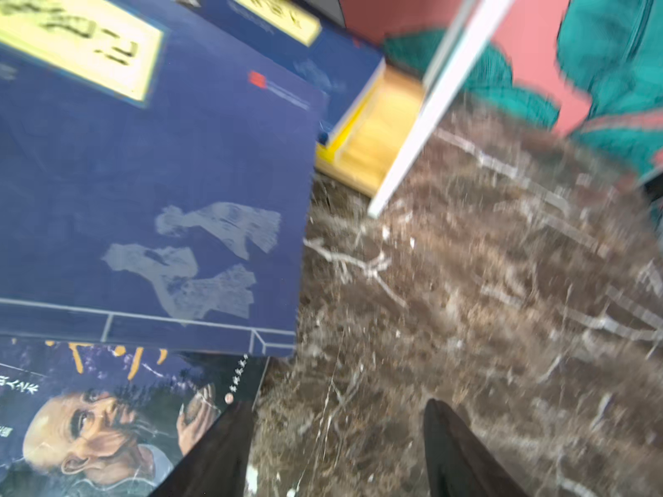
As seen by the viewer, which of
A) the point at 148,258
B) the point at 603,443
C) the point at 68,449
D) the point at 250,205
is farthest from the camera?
the point at 603,443

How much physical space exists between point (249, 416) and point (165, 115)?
0.119 meters

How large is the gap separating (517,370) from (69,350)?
0.355m

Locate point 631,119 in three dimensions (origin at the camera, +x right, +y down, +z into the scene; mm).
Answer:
(474, -191, 440)

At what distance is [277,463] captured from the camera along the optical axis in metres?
0.186

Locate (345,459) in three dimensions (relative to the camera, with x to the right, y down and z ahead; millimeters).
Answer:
(10, 141, 195)

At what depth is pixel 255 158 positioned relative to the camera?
0.137 m

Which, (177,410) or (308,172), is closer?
(308,172)

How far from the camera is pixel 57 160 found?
10.3cm

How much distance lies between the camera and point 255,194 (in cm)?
13.4

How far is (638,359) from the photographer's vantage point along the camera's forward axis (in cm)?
29.2

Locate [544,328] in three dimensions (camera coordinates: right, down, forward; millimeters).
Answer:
(223, 79, 286)

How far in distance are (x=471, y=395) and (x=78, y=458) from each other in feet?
0.913

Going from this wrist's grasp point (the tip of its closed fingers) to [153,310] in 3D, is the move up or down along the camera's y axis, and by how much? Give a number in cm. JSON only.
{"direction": "up", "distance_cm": 3.2}

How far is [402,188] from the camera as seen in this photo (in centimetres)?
33.6

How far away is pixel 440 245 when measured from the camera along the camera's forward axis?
30.8cm

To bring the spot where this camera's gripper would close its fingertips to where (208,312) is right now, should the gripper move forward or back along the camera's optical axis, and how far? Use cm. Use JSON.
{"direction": "forward", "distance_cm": 2.0}

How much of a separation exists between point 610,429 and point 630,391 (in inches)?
2.12

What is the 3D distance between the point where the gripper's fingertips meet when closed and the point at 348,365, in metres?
0.139

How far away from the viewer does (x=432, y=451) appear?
0.082 m

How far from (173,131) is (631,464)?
421mm

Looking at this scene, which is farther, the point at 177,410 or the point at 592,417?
the point at 592,417

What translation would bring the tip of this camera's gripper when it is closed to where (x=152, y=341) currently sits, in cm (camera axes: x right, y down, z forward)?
(-6.6, -2.2, 0.9)

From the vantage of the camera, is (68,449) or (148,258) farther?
(68,449)

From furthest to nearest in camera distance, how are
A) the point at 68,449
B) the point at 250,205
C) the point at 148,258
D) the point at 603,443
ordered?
the point at 603,443
the point at 68,449
the point at 250,205
the point at 148,258

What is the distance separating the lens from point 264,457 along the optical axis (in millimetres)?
186

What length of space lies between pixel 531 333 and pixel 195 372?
1.019ft
